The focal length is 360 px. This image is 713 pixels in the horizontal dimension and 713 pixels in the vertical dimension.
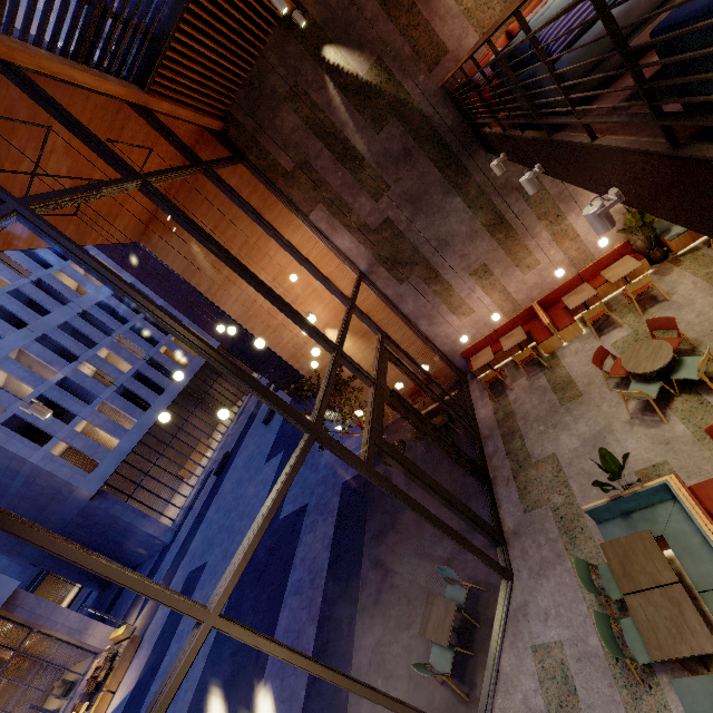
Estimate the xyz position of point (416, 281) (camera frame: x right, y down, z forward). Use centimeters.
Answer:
(163, -206, 976)

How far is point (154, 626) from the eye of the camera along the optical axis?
57.6ft

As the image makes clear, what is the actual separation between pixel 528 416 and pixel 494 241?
172 inches

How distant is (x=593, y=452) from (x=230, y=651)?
41.5ft

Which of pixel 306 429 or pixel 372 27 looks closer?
pixel 306 429

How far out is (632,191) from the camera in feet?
8.73

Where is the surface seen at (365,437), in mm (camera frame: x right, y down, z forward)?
(150, 1282, 5660)

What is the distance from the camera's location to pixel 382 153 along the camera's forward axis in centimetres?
818

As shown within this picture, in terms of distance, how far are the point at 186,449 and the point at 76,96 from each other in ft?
122

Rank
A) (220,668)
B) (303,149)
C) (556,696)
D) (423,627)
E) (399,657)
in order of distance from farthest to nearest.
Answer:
(220,668), (303,149), (399,657), (423,627), (556,696)

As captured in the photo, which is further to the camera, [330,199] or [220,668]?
[220,668]

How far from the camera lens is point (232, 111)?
8078 millimetres

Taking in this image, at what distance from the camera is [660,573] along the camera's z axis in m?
4.29

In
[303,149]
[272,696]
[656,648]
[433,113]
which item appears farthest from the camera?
[272,696]

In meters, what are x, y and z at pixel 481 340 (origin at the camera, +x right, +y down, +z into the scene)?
(3.66, -0.47, 10.41)

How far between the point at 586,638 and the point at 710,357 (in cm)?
507

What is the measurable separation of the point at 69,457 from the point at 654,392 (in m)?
38.3

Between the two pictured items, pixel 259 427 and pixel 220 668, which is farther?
pixel 259 427

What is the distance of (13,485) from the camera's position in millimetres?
23312

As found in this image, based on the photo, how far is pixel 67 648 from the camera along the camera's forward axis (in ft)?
67.8

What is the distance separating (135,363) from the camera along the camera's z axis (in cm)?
3008

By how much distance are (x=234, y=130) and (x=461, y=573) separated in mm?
10771

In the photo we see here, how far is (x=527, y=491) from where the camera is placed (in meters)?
7.11
